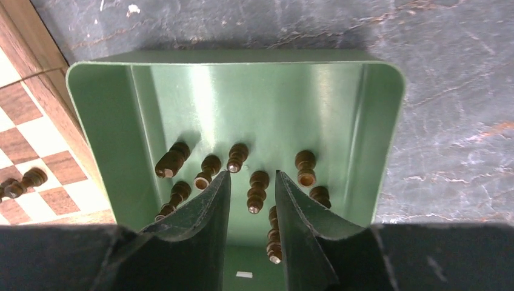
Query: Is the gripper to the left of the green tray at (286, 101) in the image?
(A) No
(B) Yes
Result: B
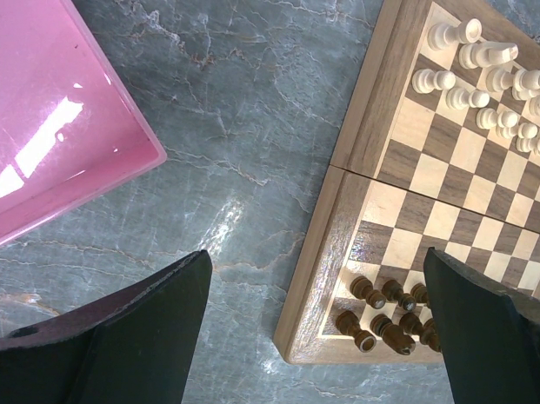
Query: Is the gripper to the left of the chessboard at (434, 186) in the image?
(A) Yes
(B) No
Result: A
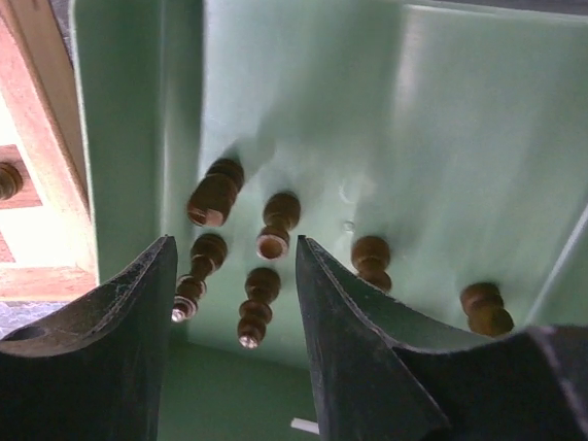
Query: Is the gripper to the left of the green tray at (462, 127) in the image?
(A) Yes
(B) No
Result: A
